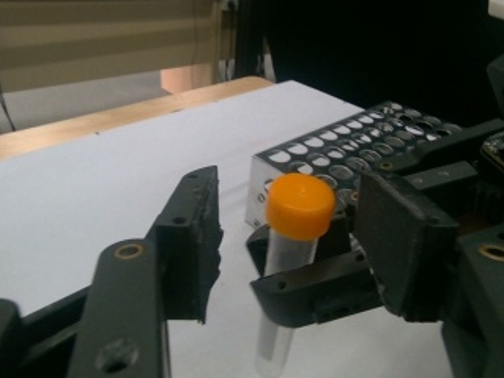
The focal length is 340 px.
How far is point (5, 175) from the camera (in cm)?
35.2
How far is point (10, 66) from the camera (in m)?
1.276
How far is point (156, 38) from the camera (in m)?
1.567
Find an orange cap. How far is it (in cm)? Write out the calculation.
Pixel: (301, 196)
Edges: (291, 238), (307, 175)
Size in the image = √((307 − 291)² + (238 − 175)²) = 65 px
Actual size ≈ 2.1 cm
Depth = focal length × actual size ÷ size in the image = 340 × 2.1 ÷ 65 = 11.0 cm
